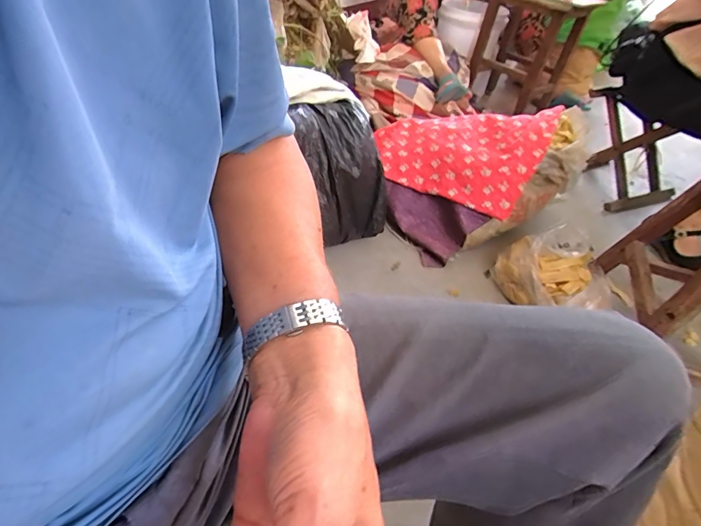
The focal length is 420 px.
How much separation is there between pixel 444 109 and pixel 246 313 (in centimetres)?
150.8

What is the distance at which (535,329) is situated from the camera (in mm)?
340

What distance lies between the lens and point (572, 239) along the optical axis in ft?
3.818

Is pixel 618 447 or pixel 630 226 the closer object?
pixel 618 447

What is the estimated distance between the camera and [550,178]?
1.165m

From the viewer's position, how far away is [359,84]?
5.146ft

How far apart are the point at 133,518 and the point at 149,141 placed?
7.85 inches

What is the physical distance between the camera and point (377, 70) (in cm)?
153.5

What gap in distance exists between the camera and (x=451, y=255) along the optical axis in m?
1.126

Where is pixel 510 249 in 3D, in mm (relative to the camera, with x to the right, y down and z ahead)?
(415, -36, 1161)

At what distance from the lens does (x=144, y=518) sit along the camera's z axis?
0.223 metres

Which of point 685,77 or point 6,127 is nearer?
point 6,127

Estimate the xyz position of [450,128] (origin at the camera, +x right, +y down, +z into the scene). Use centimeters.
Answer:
(27.2, -37.3, 121.0)

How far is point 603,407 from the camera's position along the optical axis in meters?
0.315

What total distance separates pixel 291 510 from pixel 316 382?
0.191ft

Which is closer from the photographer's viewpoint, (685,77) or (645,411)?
(645,411)

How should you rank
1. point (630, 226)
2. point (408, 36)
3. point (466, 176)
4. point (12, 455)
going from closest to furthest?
point (12, 455)
point (466, 176)
point (630, 226)
point (408, 36)

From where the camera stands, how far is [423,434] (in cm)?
32.7

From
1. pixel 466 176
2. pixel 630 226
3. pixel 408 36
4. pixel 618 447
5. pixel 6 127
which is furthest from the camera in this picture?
pixel 408 36

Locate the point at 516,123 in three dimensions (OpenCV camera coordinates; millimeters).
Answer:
(431, -367, 1165)

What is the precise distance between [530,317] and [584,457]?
103 millimetres

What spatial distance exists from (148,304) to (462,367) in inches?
9.03

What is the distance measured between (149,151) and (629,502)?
504mm
